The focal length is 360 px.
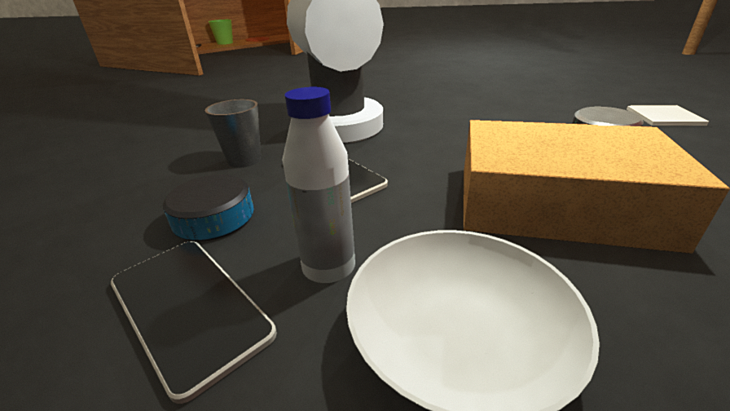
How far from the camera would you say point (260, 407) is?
8.68 inches

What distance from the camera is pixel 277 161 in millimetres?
512

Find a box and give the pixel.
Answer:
[587,185]

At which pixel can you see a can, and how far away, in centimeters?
[208,207], 35.0 centimeters

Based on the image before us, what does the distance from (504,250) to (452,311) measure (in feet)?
0.217

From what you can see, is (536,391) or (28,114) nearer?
(536,391)

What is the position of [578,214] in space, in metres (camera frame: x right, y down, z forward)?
(0.191, 0.008, 0.323)

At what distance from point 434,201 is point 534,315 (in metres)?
0.176

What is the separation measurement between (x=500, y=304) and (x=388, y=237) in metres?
0.122

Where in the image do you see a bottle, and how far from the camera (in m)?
(318, 187), 0.257 m

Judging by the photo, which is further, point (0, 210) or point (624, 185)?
point (0, 210)

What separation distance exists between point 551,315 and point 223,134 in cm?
41.7

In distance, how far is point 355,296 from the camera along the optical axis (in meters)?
0.252

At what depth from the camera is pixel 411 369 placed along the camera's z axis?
230mm

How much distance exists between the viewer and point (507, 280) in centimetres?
28.2

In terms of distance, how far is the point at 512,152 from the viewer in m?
0.351

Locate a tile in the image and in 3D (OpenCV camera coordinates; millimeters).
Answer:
(667, 115), at (489, -145, 584)

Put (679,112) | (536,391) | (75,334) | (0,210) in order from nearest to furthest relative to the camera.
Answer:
1. (536,391)
2. (75,334)
3. (0,210)
4. (679,112)

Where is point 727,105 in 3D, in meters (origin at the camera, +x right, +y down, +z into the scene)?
(0.631, -0.174, 0.630)

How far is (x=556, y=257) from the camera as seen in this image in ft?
1.057

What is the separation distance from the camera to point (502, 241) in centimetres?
29.0
